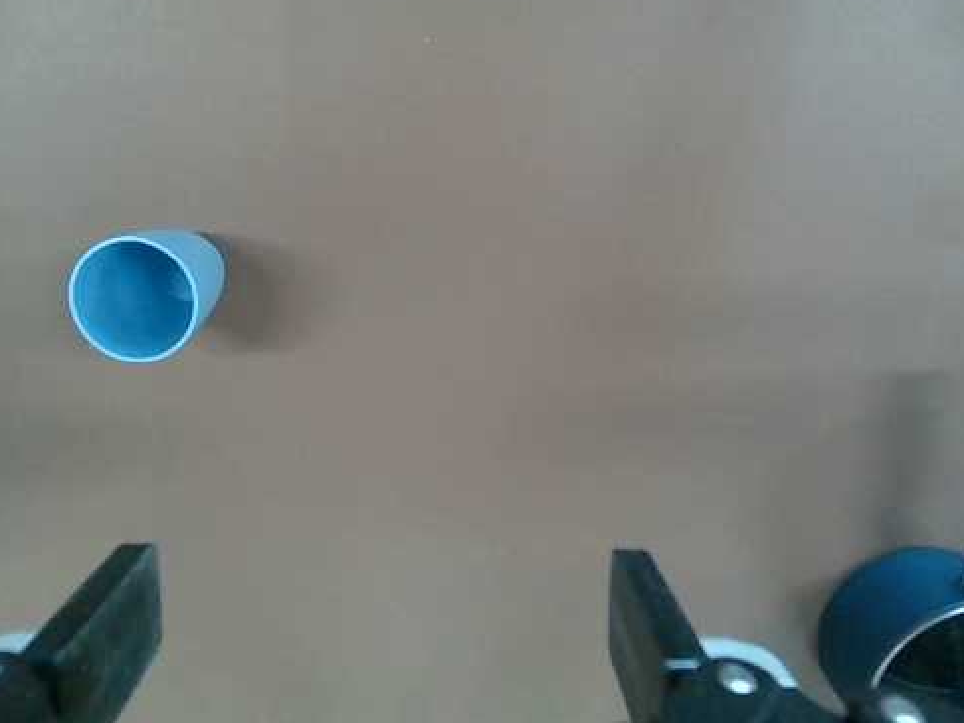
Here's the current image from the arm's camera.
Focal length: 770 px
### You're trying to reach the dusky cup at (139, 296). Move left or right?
Left.

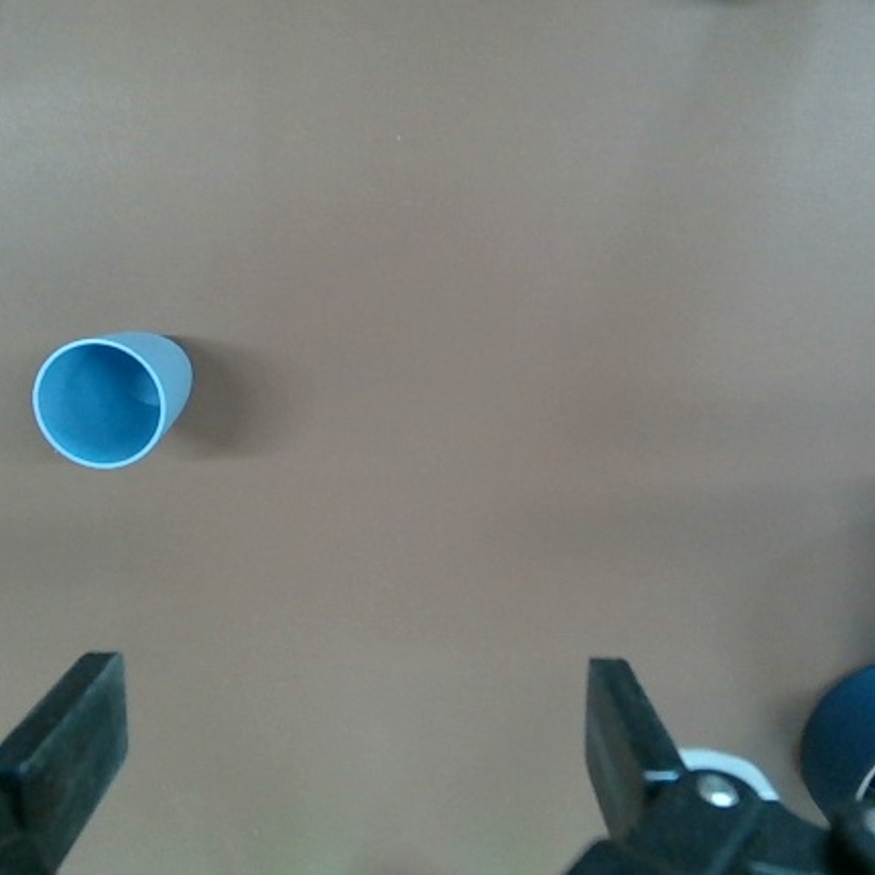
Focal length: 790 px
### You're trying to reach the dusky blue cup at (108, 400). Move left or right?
Left.

